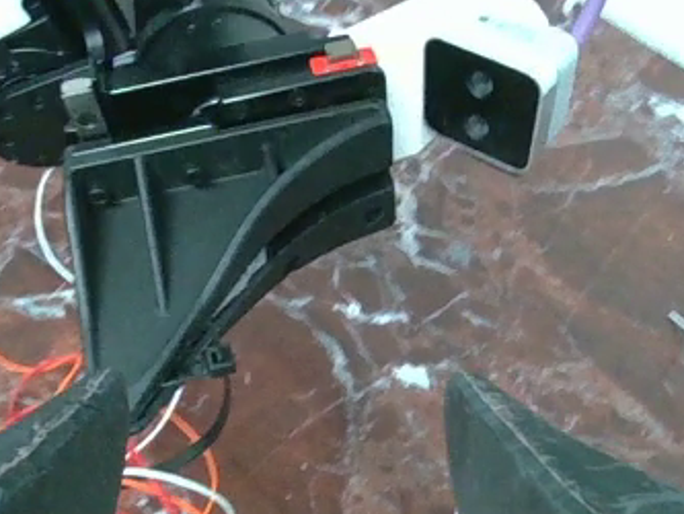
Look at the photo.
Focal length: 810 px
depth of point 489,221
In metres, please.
About 0.514 m.
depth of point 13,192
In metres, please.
About 0.479 m.
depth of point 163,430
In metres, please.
About 0.394 m.
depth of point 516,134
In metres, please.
About 0.259 m.
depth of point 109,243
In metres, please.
About 0.238 m.
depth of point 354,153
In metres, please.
About 0.243 m.
